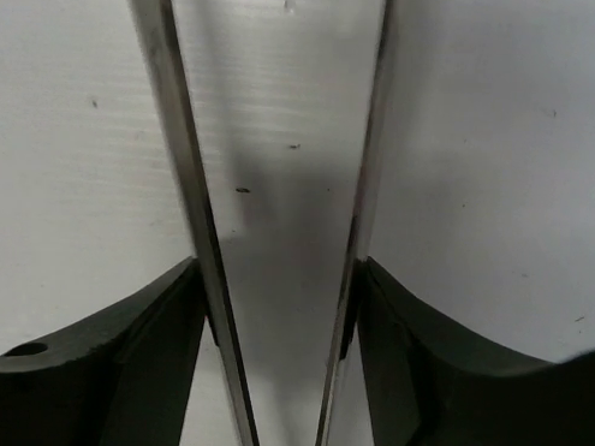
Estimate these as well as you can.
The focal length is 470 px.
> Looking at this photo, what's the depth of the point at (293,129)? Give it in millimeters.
139 mm
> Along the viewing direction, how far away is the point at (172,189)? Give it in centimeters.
15.2 cm
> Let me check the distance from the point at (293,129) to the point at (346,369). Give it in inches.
3.6 in
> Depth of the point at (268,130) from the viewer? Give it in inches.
5.5 in
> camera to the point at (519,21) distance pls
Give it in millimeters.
121 mm
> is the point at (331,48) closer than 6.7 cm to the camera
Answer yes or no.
no
